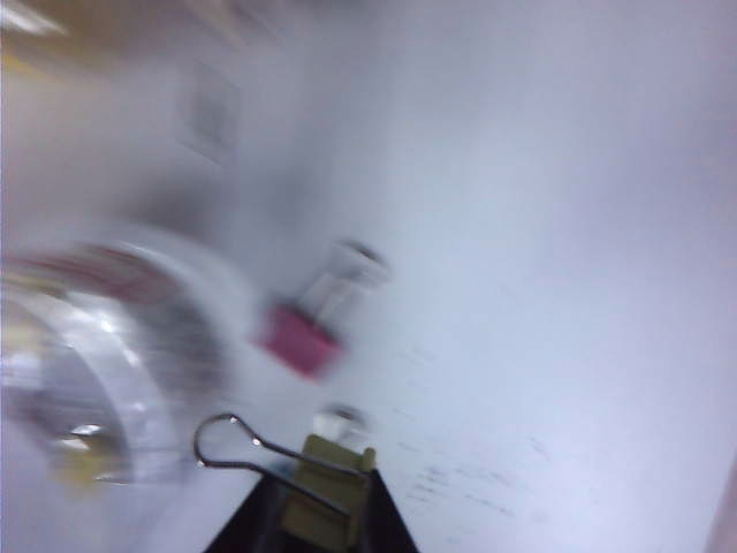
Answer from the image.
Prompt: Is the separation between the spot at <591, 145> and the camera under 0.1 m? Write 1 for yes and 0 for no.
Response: 0

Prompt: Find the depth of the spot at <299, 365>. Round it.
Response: 0.19 m

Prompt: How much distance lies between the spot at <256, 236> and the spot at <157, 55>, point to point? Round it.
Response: 0.07 m

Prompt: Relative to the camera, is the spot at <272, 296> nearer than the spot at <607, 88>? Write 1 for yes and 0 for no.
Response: 0

